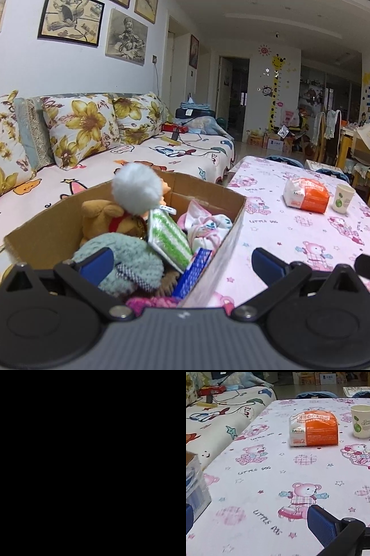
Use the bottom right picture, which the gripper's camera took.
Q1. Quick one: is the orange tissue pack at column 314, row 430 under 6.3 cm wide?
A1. No.

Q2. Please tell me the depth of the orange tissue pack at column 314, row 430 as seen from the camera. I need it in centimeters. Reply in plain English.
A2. The estimated depth of the orange tissue pack at column 314, row 430 from the camera is 48.4 cm.

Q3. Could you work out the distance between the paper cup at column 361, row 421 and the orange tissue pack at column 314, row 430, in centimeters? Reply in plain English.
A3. Measured in 3D, the distance from the paper cup at column 361, row 421 to the orange tissue pack at column 314, row 430 is 12.6 cm.

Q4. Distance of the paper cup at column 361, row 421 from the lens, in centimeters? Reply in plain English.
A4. The camera sees the paper cup at column 361, row 421 at a depth of 47.9 cm.

